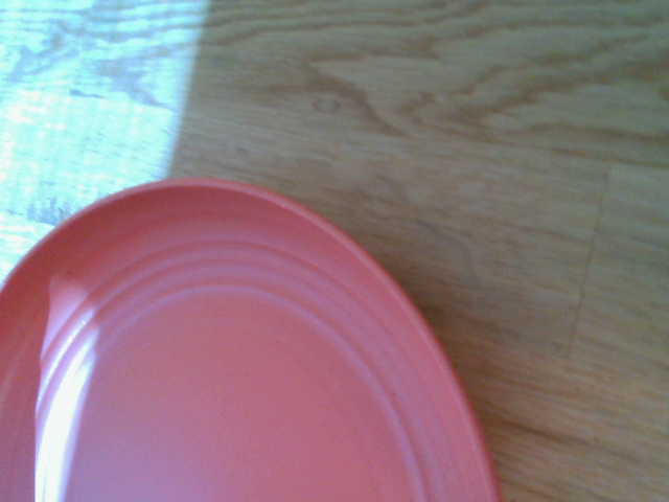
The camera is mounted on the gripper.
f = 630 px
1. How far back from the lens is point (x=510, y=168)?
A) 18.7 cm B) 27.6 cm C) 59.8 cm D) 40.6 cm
A
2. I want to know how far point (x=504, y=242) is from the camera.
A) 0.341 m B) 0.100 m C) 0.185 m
C
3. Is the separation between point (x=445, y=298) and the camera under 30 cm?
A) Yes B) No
A
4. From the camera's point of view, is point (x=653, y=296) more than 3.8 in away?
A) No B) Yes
B
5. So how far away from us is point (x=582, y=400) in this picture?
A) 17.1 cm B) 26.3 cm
A
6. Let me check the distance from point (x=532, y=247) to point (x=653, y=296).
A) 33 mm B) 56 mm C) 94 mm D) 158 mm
A
